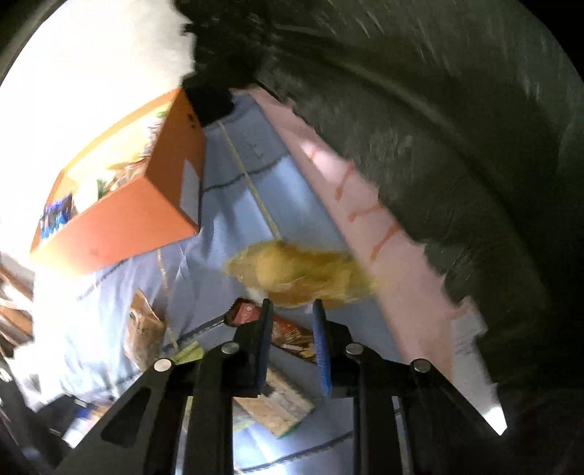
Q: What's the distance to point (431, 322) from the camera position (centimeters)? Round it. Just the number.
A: 16
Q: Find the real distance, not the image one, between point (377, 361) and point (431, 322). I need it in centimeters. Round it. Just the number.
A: 14
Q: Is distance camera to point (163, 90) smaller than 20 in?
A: Yes
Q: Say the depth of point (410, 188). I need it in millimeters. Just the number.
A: 157
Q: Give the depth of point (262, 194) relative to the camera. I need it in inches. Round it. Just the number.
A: 10
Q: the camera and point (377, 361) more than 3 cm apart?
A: Yes
